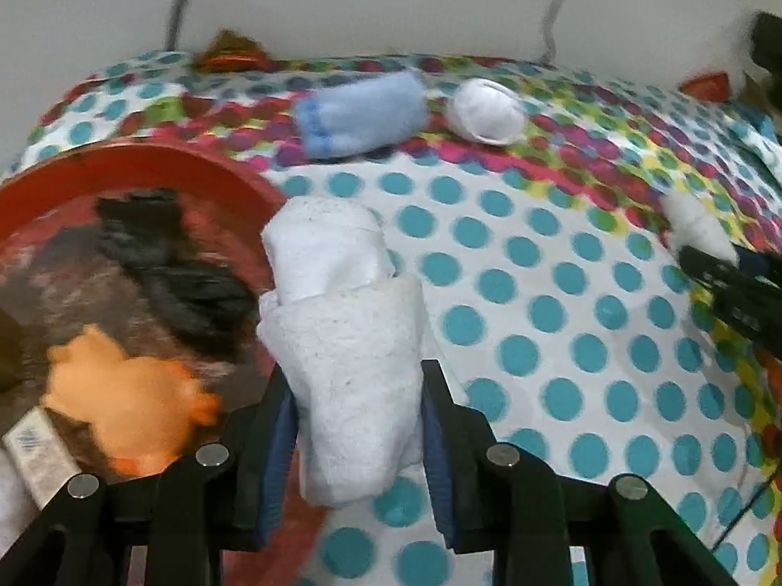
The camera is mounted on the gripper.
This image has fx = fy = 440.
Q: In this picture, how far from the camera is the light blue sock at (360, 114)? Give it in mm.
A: 293 mm.
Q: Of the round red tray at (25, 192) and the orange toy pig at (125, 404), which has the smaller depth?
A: The orange toy pig.
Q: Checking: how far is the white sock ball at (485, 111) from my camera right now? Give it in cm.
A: 29.0 cm.
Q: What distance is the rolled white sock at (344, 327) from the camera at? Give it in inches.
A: 4.0 in.
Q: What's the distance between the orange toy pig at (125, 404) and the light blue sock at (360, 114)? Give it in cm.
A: 23.3 cm.
